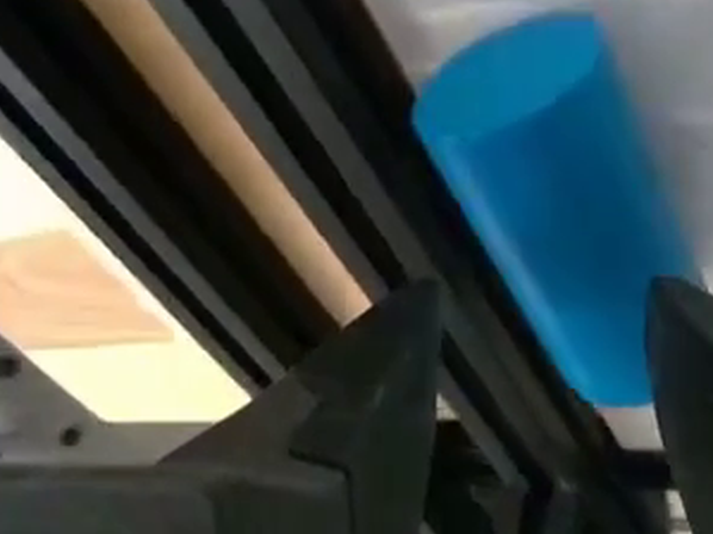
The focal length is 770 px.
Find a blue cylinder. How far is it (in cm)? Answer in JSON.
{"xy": [549, 194], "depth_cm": 10.1}
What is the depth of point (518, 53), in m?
0.11
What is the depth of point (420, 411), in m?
0.09
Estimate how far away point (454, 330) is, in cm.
14.8
